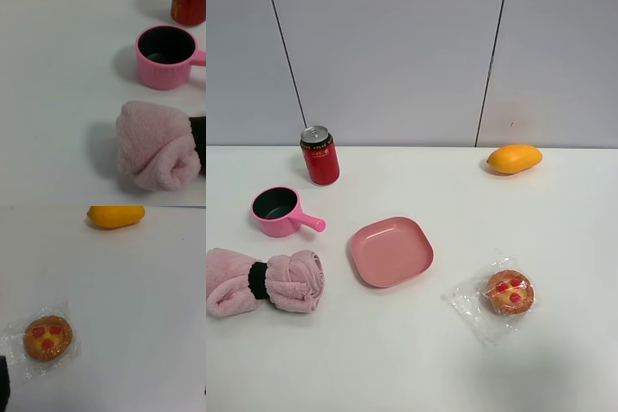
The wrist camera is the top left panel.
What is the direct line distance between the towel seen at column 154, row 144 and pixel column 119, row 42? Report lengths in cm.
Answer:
25.3 cm
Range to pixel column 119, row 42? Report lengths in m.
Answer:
0.569 m
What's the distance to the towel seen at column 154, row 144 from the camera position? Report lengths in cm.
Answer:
36.7 cm
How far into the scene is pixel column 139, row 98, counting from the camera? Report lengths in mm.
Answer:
485 mm
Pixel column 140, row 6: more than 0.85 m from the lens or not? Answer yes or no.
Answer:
No
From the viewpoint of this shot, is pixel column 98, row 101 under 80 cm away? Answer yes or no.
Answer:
Yes
